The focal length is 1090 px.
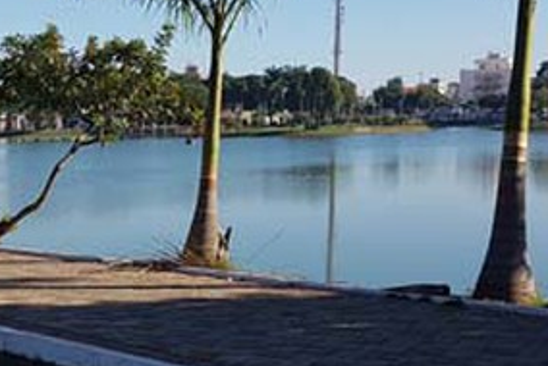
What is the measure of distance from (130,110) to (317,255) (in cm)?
466

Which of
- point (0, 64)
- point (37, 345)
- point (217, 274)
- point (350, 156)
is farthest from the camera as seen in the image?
point (350, 156)

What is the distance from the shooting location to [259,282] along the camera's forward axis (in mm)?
9909

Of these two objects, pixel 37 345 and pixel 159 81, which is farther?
pixel 159 81

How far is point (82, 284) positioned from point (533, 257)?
11.0m

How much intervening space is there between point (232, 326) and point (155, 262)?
3523 millimetres

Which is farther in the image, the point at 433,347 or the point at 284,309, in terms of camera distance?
the point at 284,309

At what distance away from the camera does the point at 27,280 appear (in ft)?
31.9

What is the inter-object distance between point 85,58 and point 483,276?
24.9 feet

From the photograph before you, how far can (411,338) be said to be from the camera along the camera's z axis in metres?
7.34

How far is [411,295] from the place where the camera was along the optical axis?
9.06 m

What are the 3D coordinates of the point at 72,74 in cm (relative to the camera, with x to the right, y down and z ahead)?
(-280, -151, 1499)

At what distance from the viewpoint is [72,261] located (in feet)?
37.0

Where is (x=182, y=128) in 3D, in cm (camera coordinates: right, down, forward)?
(-136, -82, 1622)

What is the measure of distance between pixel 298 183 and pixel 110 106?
759 inches

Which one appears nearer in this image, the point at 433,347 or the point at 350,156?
the point at 433,347

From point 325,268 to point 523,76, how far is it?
8232 millimetres

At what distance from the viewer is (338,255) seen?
18743 mm

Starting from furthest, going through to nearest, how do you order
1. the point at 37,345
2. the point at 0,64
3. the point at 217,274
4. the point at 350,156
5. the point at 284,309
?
the point at 350,156 > the point at 0,64 > the point at 217,274 > the point at 284,309 > the point at 37,345

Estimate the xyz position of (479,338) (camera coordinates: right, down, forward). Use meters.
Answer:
(1.33, 1.01, 7.39)

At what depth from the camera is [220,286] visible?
9674 millimetres

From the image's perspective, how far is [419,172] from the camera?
139ft

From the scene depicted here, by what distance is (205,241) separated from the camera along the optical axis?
11.8m
